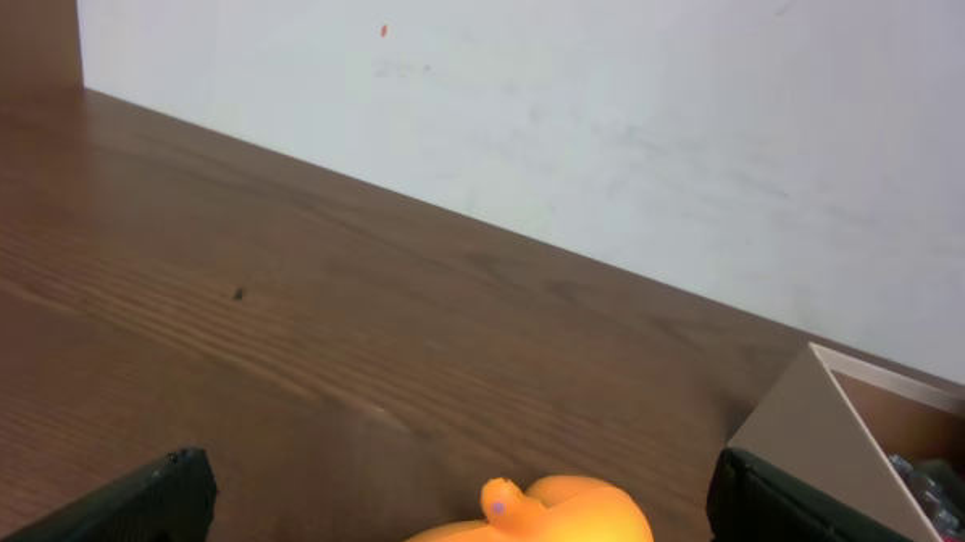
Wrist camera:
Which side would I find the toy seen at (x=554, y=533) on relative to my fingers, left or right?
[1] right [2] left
[1] right
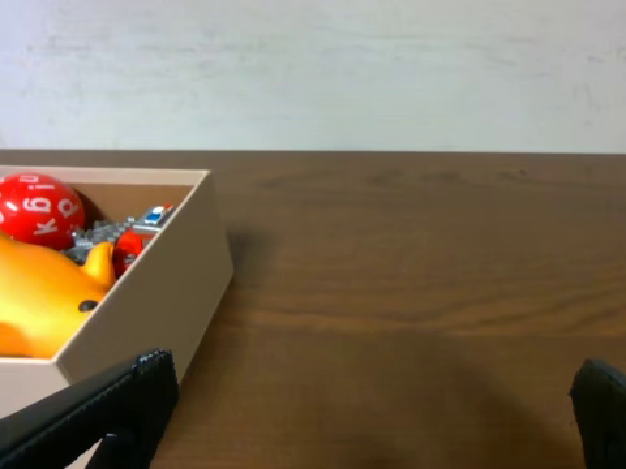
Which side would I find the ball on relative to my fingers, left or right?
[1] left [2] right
[1] left
